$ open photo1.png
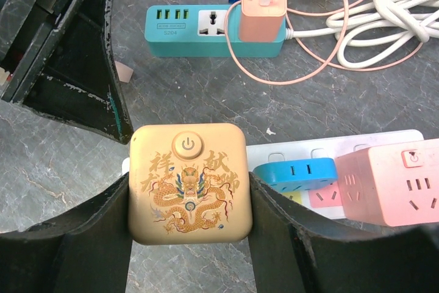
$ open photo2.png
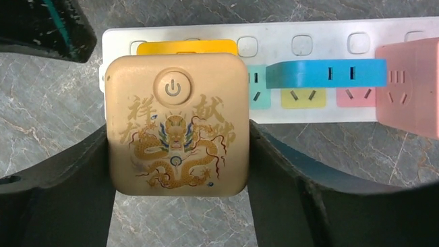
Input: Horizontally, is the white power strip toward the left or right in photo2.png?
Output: right
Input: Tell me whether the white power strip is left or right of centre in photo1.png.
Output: right
